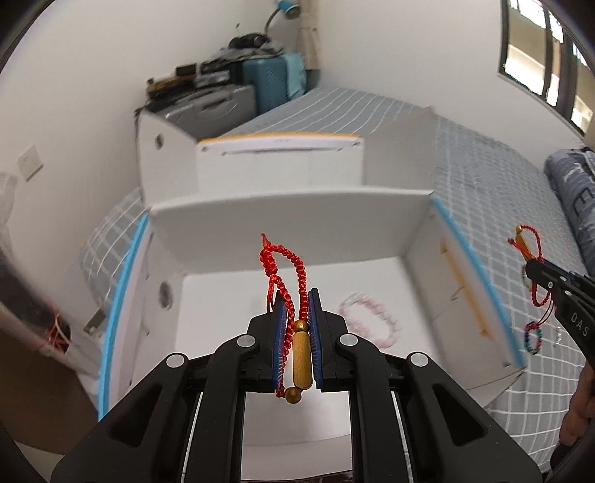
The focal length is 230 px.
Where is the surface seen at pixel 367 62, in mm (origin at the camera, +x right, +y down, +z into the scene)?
(378, -956, 881)

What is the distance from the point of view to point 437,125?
811 millimetres

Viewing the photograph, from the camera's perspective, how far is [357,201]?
0.240m

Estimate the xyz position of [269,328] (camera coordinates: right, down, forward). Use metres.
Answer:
(-0.010, 0.034, 0.087)

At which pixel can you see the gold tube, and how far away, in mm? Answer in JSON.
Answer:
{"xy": [300, 357], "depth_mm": 89}

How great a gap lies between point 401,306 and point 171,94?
909mm

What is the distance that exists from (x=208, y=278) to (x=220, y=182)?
21.3 cm

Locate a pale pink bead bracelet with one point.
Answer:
(368, 320)

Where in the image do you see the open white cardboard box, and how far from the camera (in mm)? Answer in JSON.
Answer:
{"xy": [286, 212], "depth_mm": 240}

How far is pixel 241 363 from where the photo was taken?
6.6 centimetres

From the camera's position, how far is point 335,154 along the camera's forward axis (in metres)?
0.441

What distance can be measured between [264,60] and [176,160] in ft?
2.596

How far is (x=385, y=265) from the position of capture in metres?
0.316

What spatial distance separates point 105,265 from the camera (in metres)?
0.302

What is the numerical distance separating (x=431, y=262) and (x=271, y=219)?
0.680 feet

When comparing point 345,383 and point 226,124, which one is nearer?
point 345,383

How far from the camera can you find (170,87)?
1.925ft

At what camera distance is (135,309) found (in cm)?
15.9

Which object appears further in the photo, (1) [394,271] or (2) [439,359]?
(1) [394,271]

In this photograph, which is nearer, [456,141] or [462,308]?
[462,308]
